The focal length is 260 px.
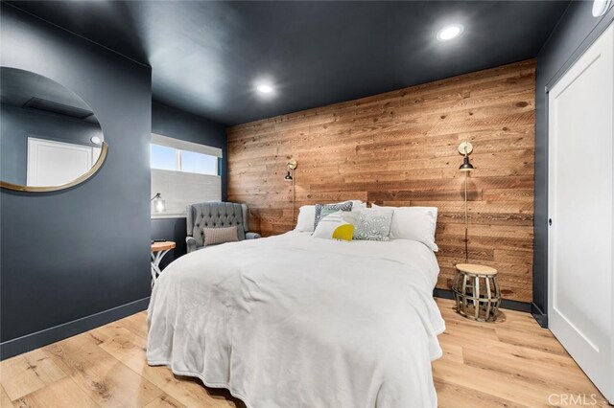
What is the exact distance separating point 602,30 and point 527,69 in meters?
1.22

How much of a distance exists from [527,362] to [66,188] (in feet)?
12.3

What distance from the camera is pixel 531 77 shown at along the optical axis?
2.56 m

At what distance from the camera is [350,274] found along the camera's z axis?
1348mm

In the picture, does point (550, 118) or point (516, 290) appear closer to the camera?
point (550, 118)

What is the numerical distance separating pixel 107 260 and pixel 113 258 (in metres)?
0.05

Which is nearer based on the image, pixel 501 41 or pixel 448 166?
pixel 501 41

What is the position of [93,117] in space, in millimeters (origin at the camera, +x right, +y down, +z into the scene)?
(-1876, -763, 2248)

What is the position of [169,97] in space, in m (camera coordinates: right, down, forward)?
(-1.88, -1.46, 3.50)

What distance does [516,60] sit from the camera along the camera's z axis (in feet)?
8.50

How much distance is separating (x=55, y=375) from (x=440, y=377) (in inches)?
97.1

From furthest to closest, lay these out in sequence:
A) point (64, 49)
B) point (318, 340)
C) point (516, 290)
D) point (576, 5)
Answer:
point (516, 290) → point (64, 49) → point (576, 5) → point (318, 340)

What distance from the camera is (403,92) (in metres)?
3.22

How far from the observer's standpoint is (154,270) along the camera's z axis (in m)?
3.18

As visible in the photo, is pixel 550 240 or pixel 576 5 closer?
pixel 576 5

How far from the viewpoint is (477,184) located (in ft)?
9.14

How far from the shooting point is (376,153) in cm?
340

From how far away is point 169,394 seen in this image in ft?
4.85

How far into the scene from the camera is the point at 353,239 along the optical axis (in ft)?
8.50

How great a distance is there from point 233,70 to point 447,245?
3.10 meters

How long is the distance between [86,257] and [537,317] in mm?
4095

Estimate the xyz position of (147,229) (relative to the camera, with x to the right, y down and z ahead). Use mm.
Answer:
(-1679, 267, 2689)

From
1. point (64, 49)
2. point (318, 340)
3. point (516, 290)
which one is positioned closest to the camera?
point (318, 340)
